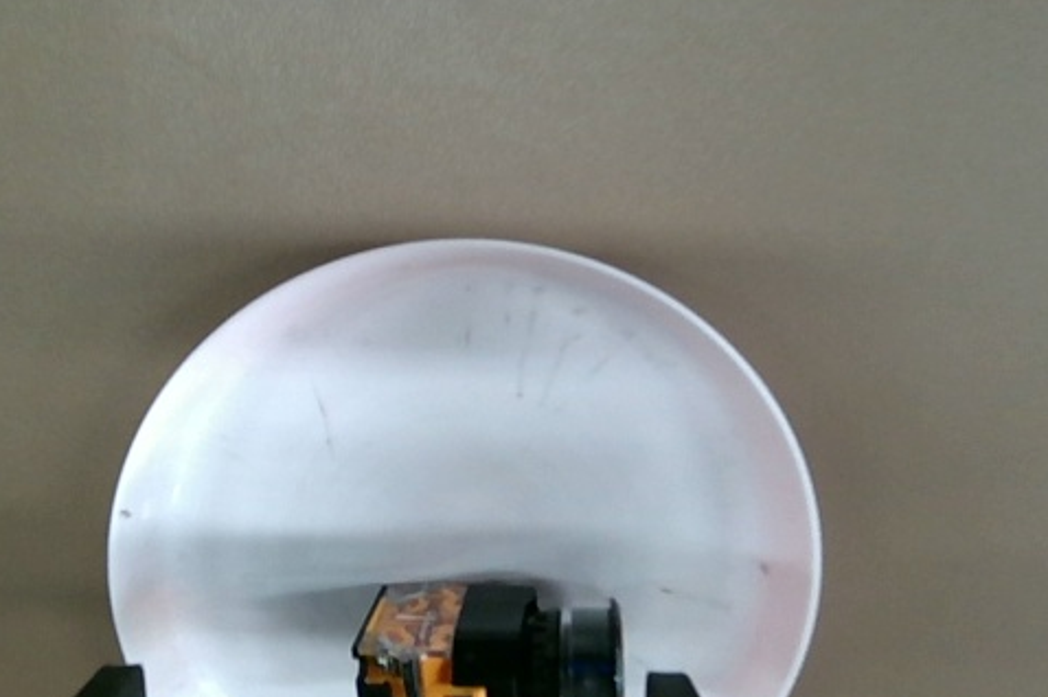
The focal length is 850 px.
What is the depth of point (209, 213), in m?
0.215
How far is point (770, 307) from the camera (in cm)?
22.1
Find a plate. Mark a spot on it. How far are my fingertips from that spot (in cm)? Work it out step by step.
Where the fingertips would meet: pixel (403, 691), depth ~ 16.4 cm
Plate: pixel (433, 410), depth ~ 22.7 cm
Forward = object depth - fingertip depth = 22.7 - 16.4 = 6.3 cm
Right of the fingertips ~ 0.4 cm
Down from the fingertips ~ -5.2 cm
Total distance = sqrt(forward**2 + right**2 + down**2) = sqrt(6.3**2 + 0.4**2 + (-5.2)**2) = 8.2 cm
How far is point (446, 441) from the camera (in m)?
0.230
